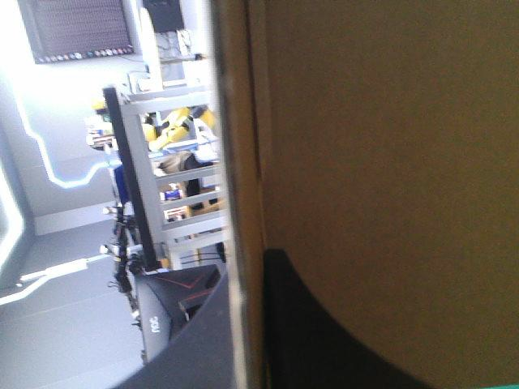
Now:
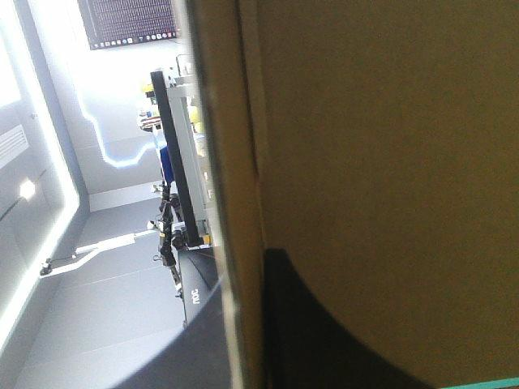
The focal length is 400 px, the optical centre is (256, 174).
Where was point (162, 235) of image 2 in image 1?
[117, 259]
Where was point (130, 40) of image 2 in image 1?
[78, 55]
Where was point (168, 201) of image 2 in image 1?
[122, 223]
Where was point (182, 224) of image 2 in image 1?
[139, 247]
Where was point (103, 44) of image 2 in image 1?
[49, 58]
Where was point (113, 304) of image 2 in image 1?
[63, 335]
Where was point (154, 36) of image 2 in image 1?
[104, 52]
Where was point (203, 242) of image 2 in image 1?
[161, 266]
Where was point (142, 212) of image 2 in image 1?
[94, 236]
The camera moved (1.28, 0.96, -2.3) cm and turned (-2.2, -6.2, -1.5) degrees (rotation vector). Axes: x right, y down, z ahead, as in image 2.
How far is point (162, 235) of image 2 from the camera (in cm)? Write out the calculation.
In image 1: (117, 259)
Lens distortion: small
Without the rotation = (117, 259) rotated by (2.2, 6.2, 1.5) degrees = (163, 238)
Parallax in y = 238 - 235 = 3 px, too small to triangulate
Estimated depth ~ 171.4 cm
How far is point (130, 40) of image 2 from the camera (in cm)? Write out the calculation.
In image 1: (78, 55)
Lens distortion: small
Without the rotation = (78, 55) rotated by (2.2, 6.2, 1.5) degrees = (129, 39)
Parallax in x = 129 - 130 = -1 px, too small to triangulate
Estimated depth ~ 435.7 cm
